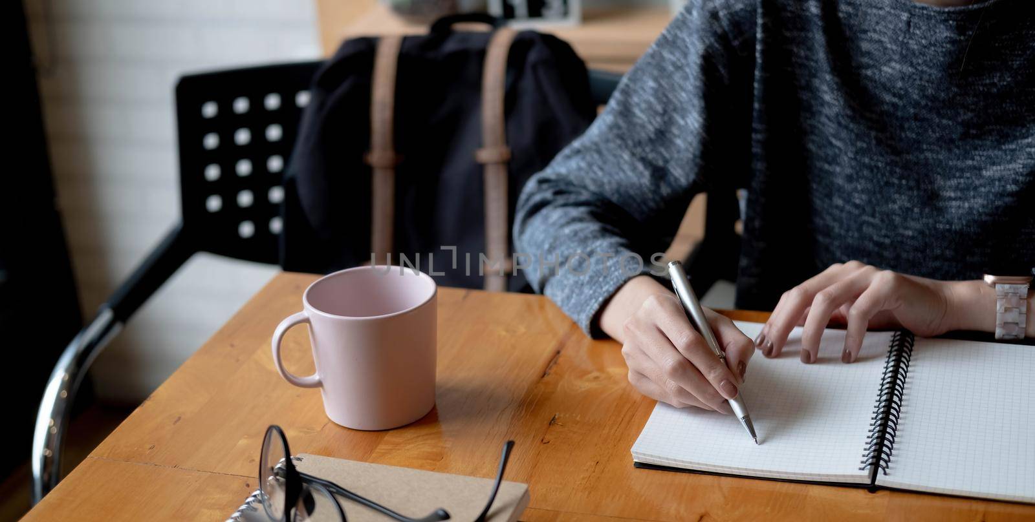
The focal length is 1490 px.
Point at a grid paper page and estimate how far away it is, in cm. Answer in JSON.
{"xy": [781, 418], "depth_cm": 92.9}
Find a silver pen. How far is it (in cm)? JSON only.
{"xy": [706, 334], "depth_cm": 95.8}
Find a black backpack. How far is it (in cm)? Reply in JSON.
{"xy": [429, 149], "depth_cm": 144.0}
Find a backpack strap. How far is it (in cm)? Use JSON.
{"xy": [496, 159], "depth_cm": 140.9}
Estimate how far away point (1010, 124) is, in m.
1.116
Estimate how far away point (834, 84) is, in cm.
115.1
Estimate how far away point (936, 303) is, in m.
1.015
